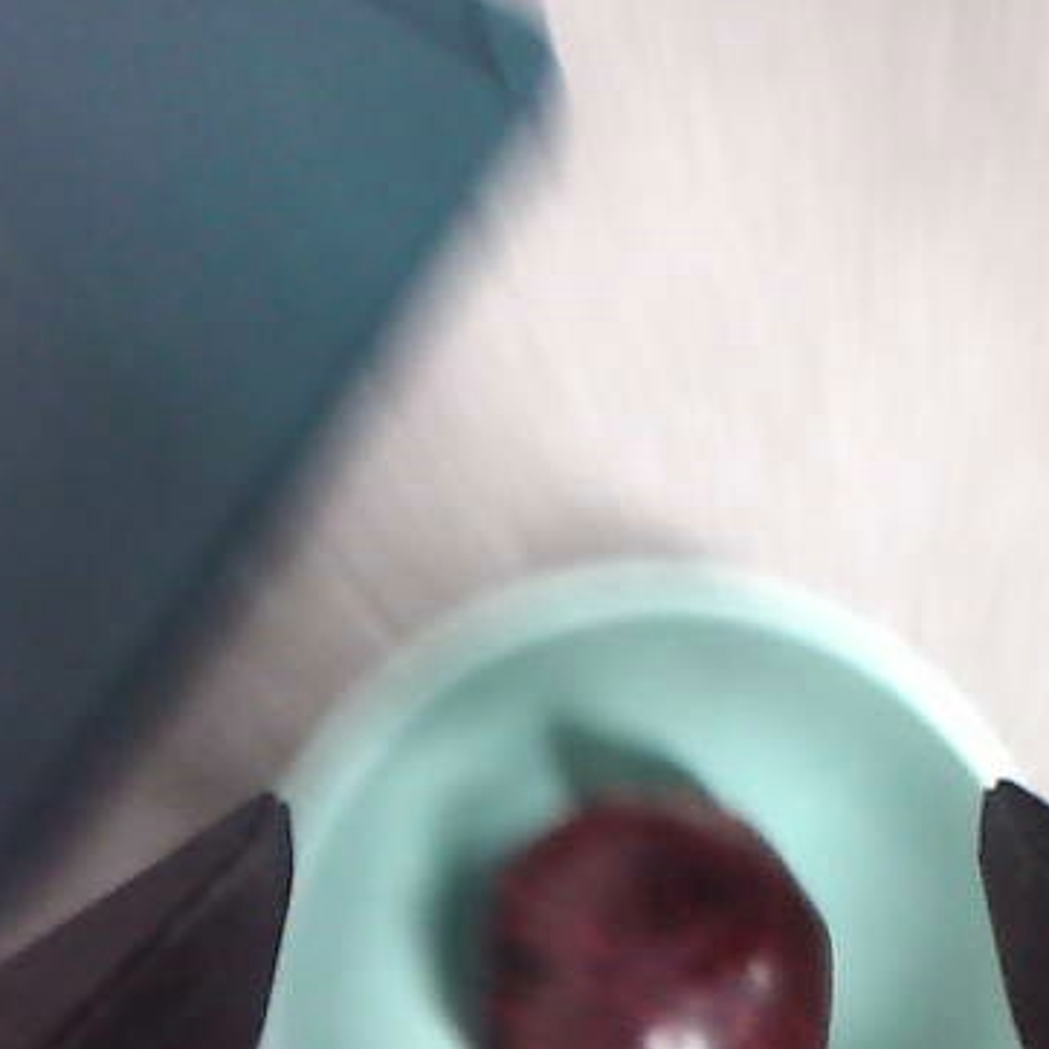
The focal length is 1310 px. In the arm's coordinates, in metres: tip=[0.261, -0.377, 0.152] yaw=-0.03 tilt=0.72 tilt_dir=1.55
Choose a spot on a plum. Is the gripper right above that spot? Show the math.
Plum: pixel (656, 995)
Where the gripper would land: (656, 890)
Gap right in the picture ≈ 0.000 m
Gap up in the picture ≈ -0.014 m
Picture right, in the arm's axes = (cos(yaw), sin(yaw)) = (cos(-0.03), sin(-0.03)) = (1.000, -0.030)
Picture up, in the arm's axes = (-sin(yaw), cos(yaw)) = (0.030, 1.000)
Move = gap right · picture right + gap up · picture up = 0.000 · (1.000, -0.030) + (-0.014) · (0.030, 1.000) = (0.000, -0.014) m
Target = tip + move = (0.261, -0.377) + (0.000, -0.014) = (0.261, -0.391) m
Distance to move = √(0.000² + (-0.014)²) = 0.014 m
Lined up (within 0.02 m)? 0.014 < 0.02, so yes
